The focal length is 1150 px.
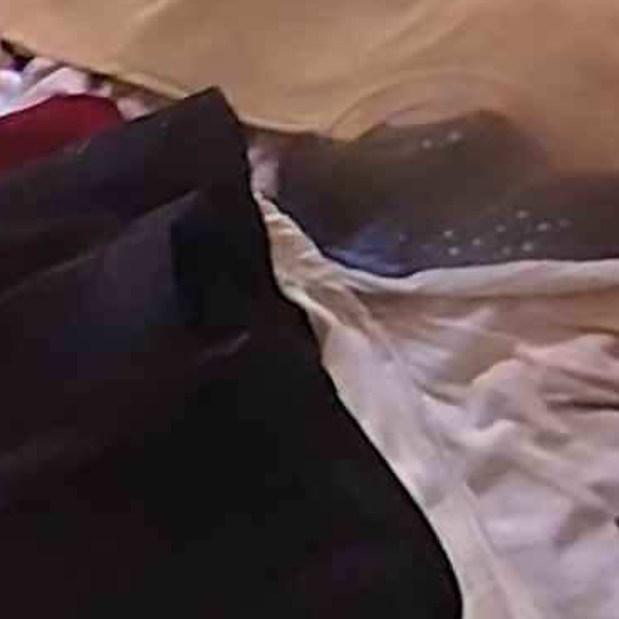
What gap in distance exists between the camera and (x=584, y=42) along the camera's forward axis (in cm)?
86.5

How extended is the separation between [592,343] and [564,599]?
0.172m

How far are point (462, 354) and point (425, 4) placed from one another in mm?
258

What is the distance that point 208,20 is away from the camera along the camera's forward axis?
2.688ft

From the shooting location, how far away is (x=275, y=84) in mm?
819

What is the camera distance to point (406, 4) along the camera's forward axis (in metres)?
0.835

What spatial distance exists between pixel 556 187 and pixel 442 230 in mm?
88

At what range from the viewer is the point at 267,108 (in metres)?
0.831

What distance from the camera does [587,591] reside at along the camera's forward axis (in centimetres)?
77.9

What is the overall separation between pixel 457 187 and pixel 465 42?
0.349 feet

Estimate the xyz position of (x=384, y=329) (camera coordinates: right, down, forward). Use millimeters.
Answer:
(54, 13, 837)

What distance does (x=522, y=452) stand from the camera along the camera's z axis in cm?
80.3

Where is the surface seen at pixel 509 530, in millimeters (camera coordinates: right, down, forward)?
(130, 142, 783)

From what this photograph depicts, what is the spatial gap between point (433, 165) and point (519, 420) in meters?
0.188

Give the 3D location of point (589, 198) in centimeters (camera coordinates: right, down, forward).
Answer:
(20.1, -8.1, 82.9)

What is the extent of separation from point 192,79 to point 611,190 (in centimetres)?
31.9

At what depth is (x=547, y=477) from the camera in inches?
31.33

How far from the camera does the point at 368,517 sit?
695 millimetres
